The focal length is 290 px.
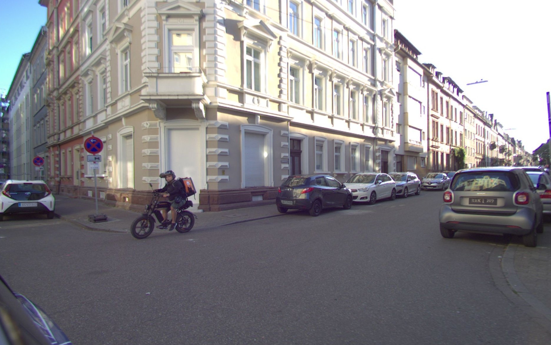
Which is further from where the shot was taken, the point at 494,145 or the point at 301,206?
the point at 494,145

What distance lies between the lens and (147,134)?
11.7 metres

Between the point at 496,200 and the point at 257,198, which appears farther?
the point at 257,198

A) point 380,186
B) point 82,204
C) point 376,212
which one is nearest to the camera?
point 376,212

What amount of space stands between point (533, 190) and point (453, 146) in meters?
40.7

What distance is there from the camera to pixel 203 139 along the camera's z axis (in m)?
11.7

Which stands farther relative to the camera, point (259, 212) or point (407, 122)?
point (407, 122)

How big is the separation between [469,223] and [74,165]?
23.5m

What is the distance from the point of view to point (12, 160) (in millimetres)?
51780

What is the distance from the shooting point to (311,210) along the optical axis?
33.3ft

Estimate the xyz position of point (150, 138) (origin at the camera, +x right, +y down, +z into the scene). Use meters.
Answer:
(-4.94, -1.28, 11.55)

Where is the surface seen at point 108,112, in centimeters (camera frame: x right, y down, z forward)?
(-855, -299, 1489)

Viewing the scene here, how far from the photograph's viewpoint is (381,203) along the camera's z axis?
14921mm

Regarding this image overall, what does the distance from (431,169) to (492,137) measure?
167 ft

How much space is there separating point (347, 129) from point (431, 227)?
41.6 feet

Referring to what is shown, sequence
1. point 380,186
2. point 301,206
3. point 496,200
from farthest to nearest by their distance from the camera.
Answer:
point 380,186 > point 301,206 > point 496,200

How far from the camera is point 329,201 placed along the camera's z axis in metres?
10.8

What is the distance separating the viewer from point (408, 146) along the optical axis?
27.4 m

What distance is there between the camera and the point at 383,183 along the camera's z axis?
47.8 feet

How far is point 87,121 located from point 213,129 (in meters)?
11.5

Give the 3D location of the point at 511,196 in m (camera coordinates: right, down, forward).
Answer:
(4.53, 0.44, 5.66)

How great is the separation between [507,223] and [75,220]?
496 inches

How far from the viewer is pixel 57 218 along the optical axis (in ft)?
39.8
